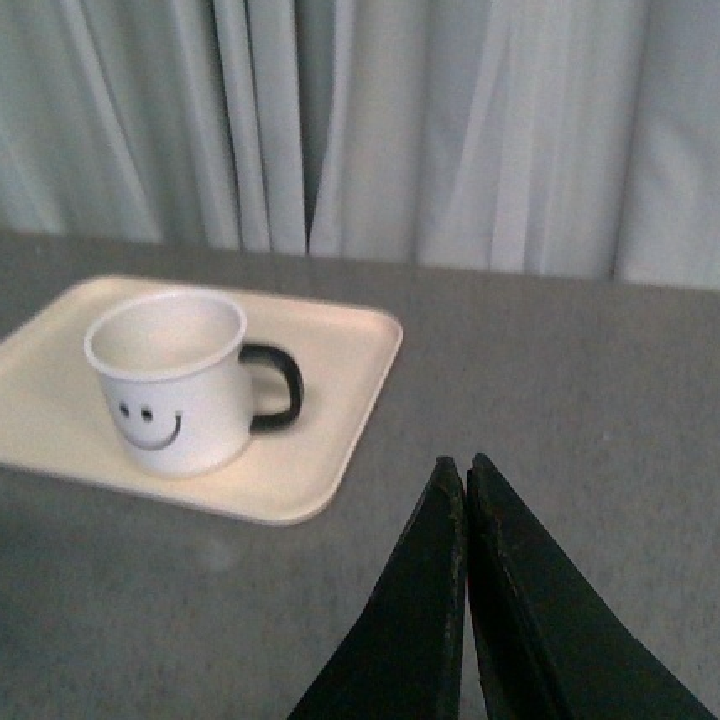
Is the mug narrow enough to fit between fingers that open to 4 centimetres? Format: JSON
Answer: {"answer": false}
Which side is the plate seen at [328, 401] on compared to the mug in the image, right or left? Format: JSON
Answer: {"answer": "right"}
